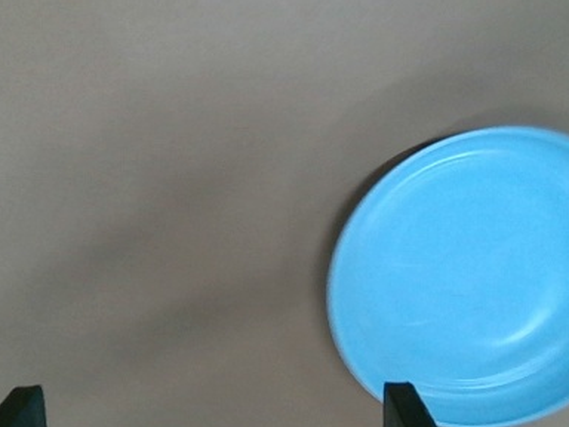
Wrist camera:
### Compute the depth of the spot at [54, 242] in camera coordinates.
1) 17.7 centimetres
2) 70.9 centimetres
3) 142.0 centimetres
4) 35.4 centimetres
4) 35.4 centimetres

### From where this photo was taken, how far away is the spot at [20, 323]?
1) 59.5 centimetres
2) 96.0 centimetres
3) 155.0 centimetres
4) 36.9 centimetres
4) 36.9 centimetres

### What's the z-distance of the spot at [194, 95] from the camera?
1) 18.2 centimetres
2) 33.4 centimetres
2) 33.4 centimetres

### How much more distant from the viewpoint is the spot at [528, 312] than the spot at [514, 12]?
1) 5.4 centimetres
2) 49.5 centimetres
3) 11.3 centimetres
4) 23.6 centimetres
1) 5.4 centimetres

### Checking: how far is the spot at [368, 273] from my camera right now?
1) 23.4 centimetres
2) 14.8 centimetres
3) 37.0 centimetres
3) 37.0 centimetres

### i need the depth for the spot at [421, 122]
1) 69.5 centimetres
2) 34.9 centimetres
2) 34.9 centimetres

### Taking depth into account, what's the distance between the spot at [54, 242] and the spot at [20, 323]?
1) 6.3 centimetres
2) 2.1 centimetres
3) 3.0 centimetres
4) 4.3 centimetres
1) 6.3 centimetres

